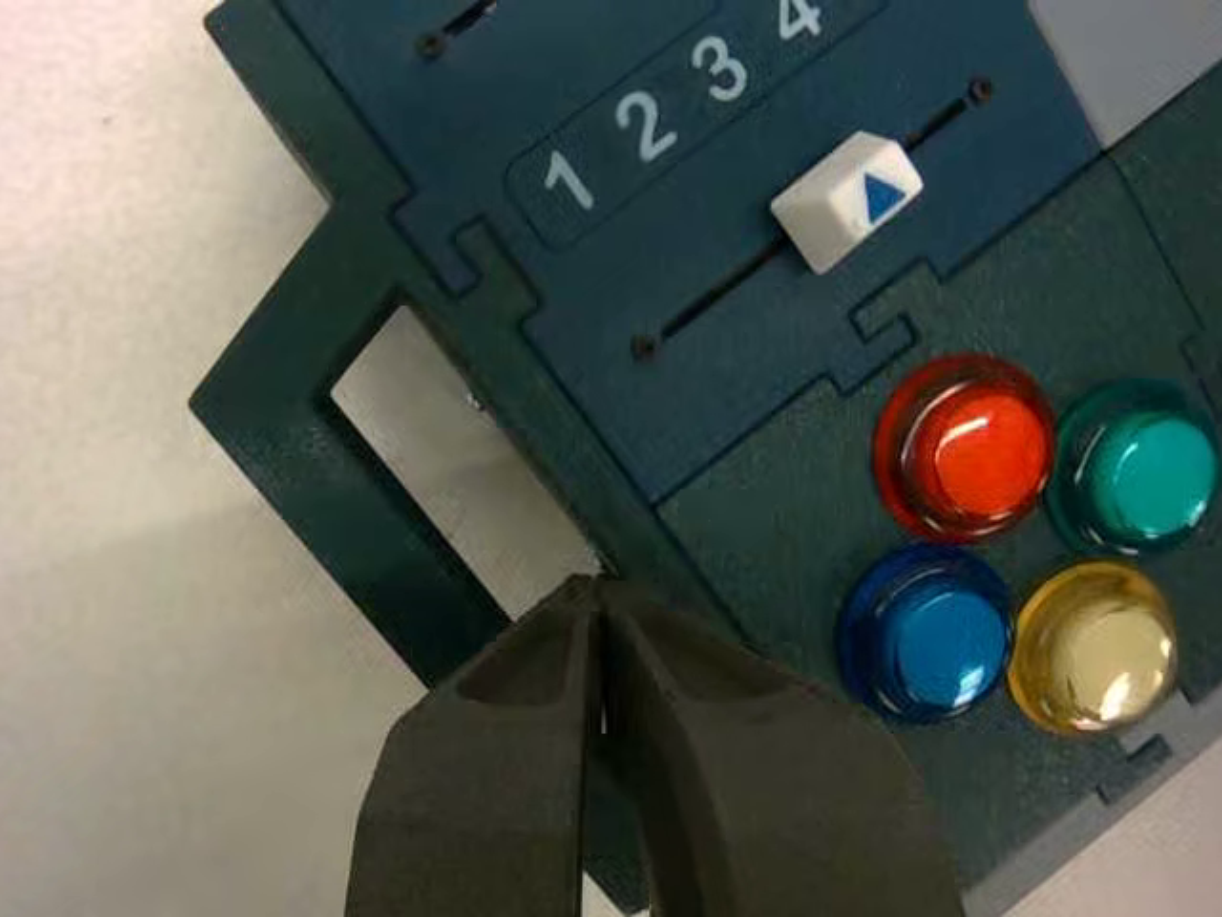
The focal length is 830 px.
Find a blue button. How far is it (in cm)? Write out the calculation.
Position in the image: (921, 639)
Endpoints: (923, 547), (923, 721)
Size in the image = 721 - 547 = 174 px
True size: about 2.9 cm
Distance = focal length * true size / size in the image = 830 * 2.9 / 174 = 13.8 cm
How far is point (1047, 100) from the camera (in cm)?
13.5
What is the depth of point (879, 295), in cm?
13.5
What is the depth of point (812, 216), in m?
0.12
